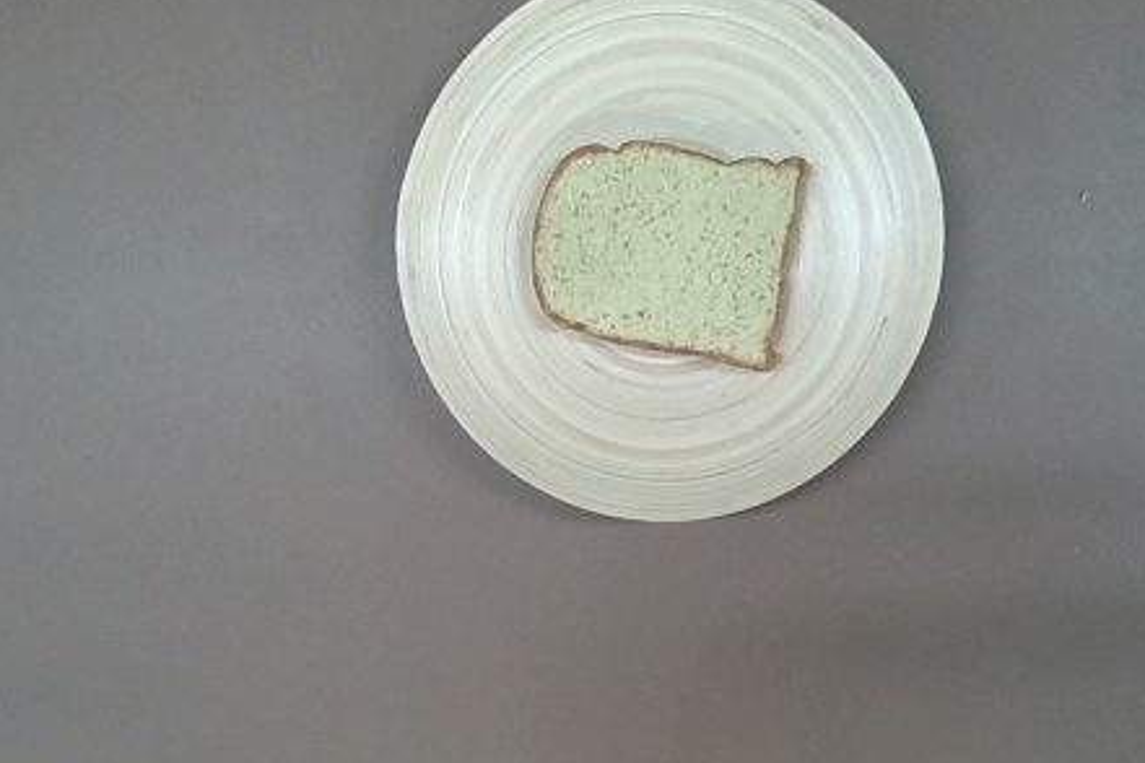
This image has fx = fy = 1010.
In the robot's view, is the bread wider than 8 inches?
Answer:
No.
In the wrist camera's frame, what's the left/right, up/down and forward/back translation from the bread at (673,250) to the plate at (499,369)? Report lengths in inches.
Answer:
4 left / 3 down / 1 forward
